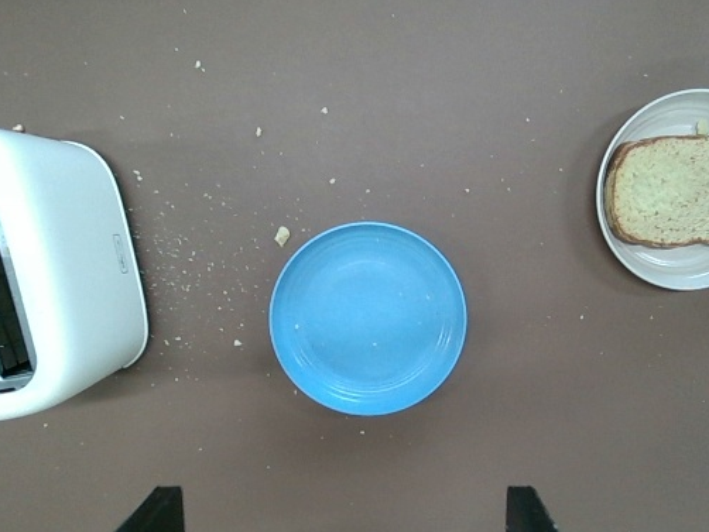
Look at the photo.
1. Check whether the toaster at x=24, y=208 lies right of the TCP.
no
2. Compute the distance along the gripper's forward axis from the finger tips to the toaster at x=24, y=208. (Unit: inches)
9.5 in along the approach axis.
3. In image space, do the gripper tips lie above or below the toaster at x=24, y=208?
The gripper tips appear below the toaster at x=24, y=208 in the frame.
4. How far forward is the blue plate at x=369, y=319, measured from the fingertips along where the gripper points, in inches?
Approx. 16.0 in.
